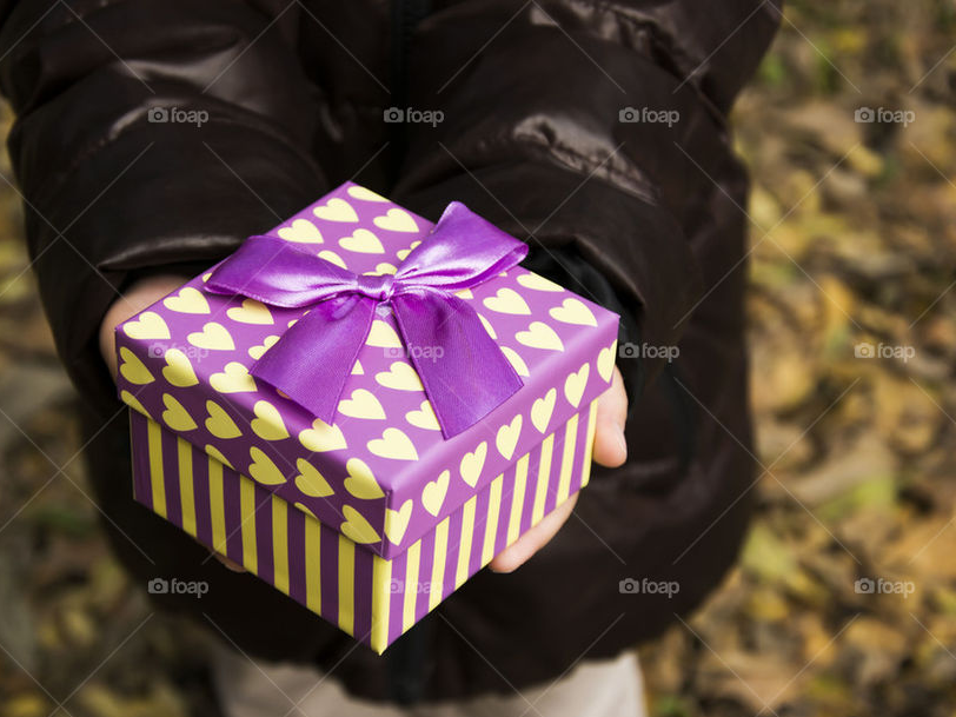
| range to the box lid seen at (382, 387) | 58 cm |
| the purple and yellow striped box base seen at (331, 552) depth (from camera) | 60 cm |
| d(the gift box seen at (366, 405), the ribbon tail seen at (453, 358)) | 3 cm |
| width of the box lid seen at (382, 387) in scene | 10 cm |
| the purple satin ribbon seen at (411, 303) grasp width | 8 cm |
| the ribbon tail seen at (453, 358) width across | 2 cm |
